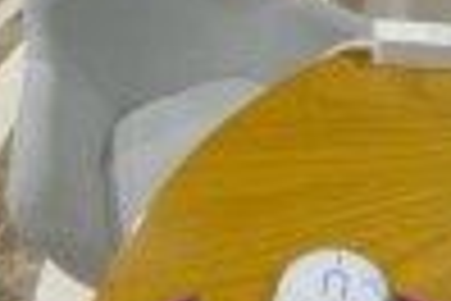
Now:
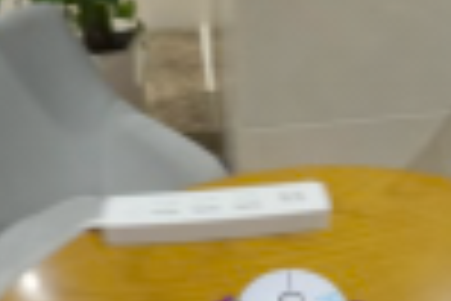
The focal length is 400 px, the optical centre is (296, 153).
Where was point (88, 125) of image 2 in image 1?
[246, 5]
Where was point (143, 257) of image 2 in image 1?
[418, 78]
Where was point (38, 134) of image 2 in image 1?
[188, 9]
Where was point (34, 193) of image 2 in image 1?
[175, 71]
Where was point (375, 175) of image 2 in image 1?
out of view
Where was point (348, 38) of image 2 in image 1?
out of view
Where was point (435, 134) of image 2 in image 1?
out of view
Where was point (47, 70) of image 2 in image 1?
out of view
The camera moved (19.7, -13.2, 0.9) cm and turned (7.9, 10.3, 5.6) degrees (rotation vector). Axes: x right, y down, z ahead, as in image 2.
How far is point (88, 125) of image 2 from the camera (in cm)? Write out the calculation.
In image 1: (246, 5)
Lens distortion: too large to triangulate
Depth: about 86.3 cm
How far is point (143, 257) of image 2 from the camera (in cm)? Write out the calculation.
In image 1: (418, 78)
Lens distortion: too large to triangulate
Depth: about 37.1 cm
